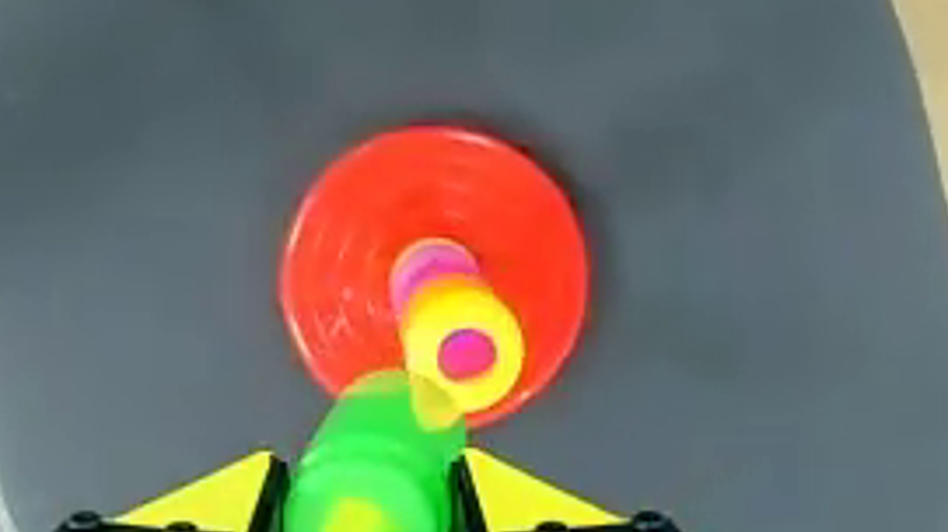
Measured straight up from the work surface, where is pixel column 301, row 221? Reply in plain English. Its height is 0.020 m.
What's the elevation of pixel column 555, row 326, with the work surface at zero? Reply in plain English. Its height is 0.021 m.
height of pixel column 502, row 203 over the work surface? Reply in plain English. Its height is 0.021 m.
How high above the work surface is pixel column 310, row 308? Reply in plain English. Its height is 0.022 m.
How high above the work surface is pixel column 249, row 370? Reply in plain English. It's 0.000 m up.
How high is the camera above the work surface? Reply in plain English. The camera is at 0.422 m.
